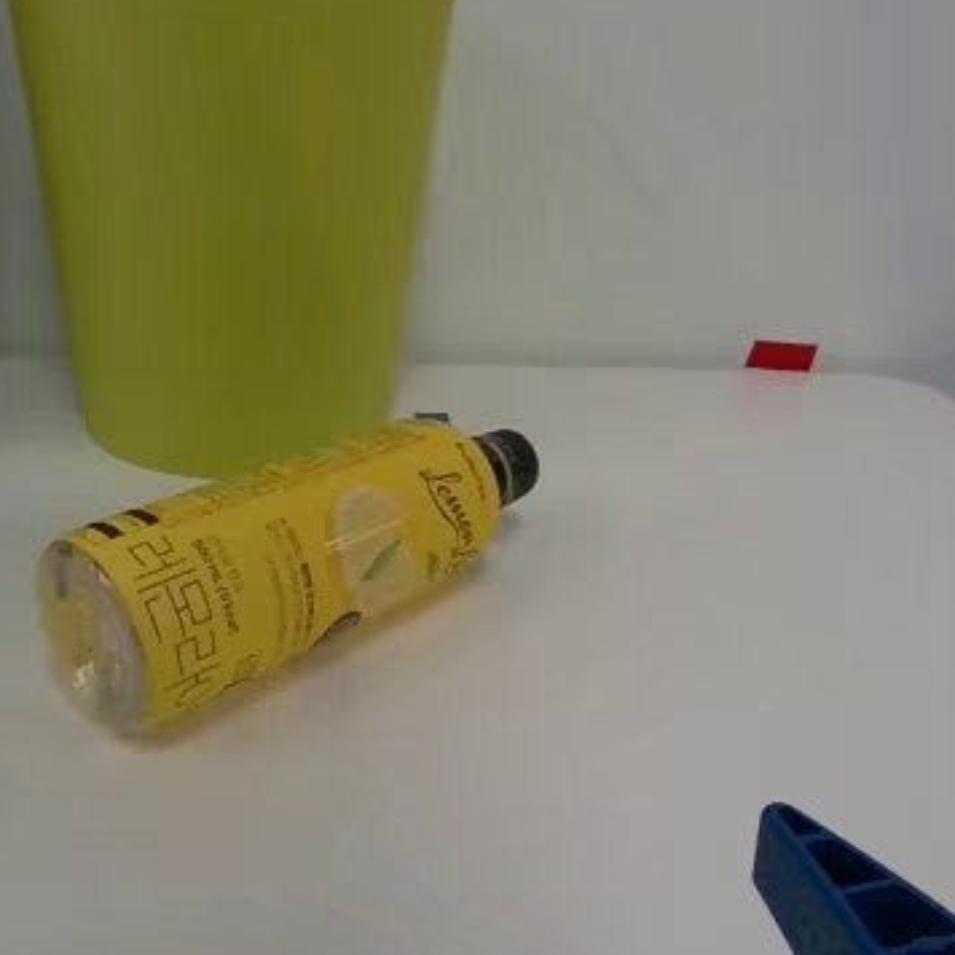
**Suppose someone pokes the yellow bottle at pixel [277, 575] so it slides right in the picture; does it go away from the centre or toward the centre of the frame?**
toward the centre

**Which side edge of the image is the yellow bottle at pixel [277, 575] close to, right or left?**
left

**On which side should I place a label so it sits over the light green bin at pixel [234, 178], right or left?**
left

